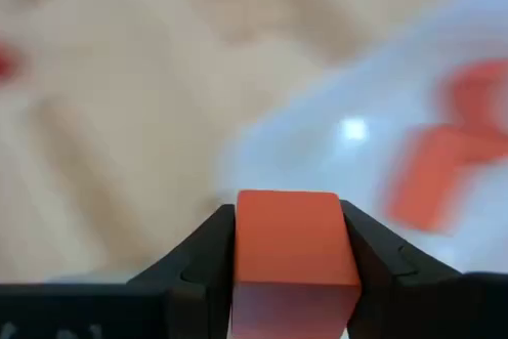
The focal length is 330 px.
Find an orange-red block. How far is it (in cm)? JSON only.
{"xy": [287, 230], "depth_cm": 8.8}
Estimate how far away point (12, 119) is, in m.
0.275
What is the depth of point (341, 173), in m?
0.233
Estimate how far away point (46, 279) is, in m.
0.256
